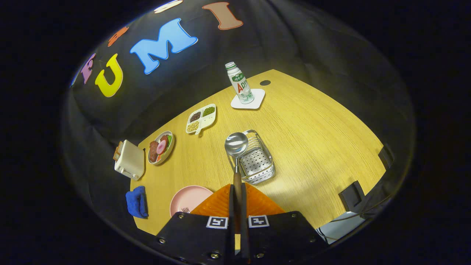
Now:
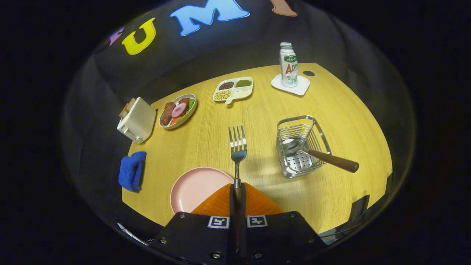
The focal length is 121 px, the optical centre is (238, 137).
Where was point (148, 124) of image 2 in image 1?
[140, 163]
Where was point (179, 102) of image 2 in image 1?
[160, 140]
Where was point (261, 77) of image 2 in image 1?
[223, 100]
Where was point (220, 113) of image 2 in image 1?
[194, 143]
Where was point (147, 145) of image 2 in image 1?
[143, 181]
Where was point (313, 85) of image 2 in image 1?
[269, 94]
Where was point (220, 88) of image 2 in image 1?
[190, 120]
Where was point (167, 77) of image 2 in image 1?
[145, 117]
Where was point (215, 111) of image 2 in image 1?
[190, 142]
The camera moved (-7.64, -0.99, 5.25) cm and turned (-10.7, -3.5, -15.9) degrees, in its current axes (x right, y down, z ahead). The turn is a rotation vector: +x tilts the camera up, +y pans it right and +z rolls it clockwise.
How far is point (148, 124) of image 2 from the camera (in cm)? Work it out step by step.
Match in image 1: (140, 163)
Lens distortion: too large to triangulate
Depth ≈ 46.6 cm
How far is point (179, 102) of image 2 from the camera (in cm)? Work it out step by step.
Match in image 1: (160, 140)
Lens distortion: too large to triangulate
Depth ≈ 51.3 cm
